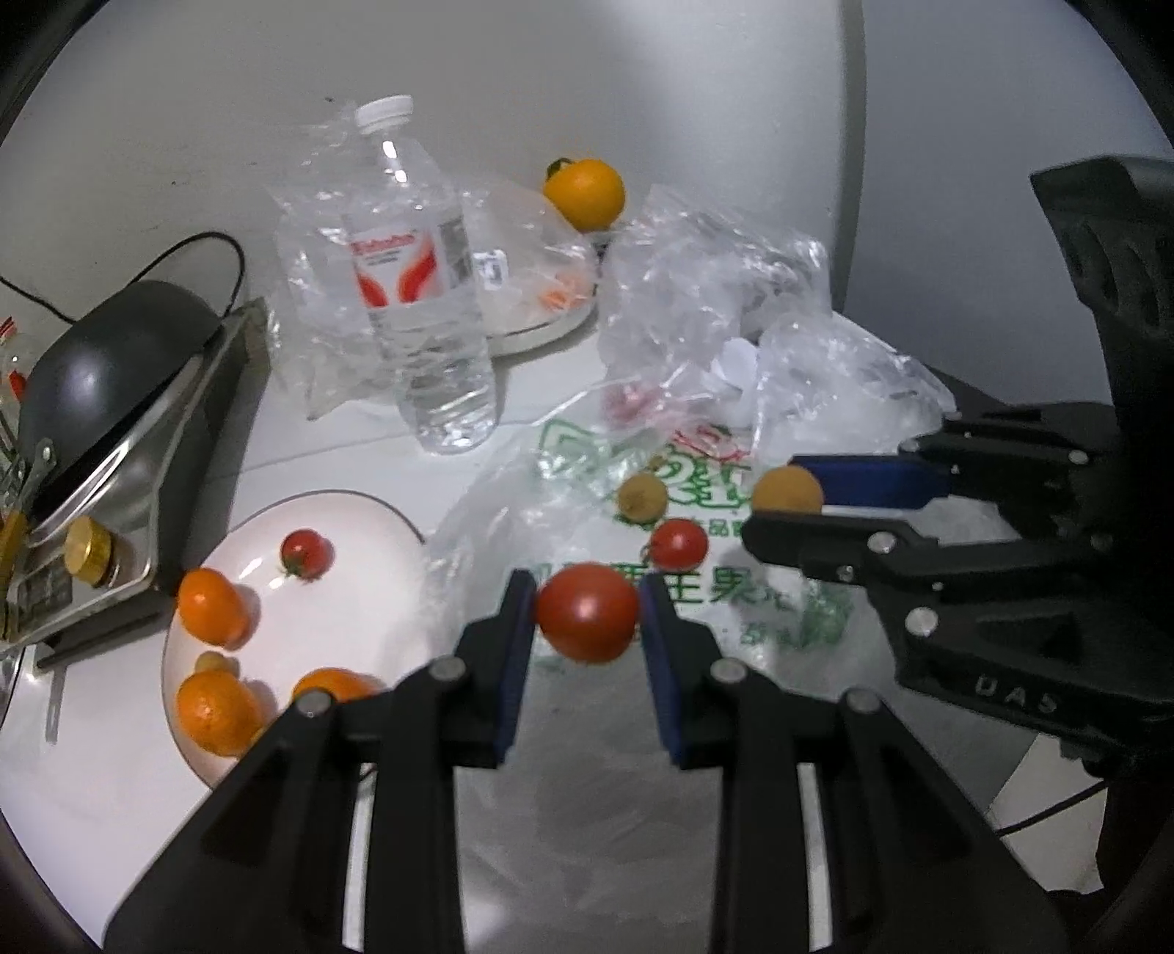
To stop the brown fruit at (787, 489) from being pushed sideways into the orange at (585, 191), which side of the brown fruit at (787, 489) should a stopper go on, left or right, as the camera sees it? Left.
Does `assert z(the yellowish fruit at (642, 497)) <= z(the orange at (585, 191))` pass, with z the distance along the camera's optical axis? Yes.
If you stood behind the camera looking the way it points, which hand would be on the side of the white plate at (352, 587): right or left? Left.
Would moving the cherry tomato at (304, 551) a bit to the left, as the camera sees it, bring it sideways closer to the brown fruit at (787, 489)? No.
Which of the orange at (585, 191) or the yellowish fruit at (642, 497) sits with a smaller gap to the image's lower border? The yellowish fruit.
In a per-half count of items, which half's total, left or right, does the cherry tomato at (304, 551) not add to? Right.
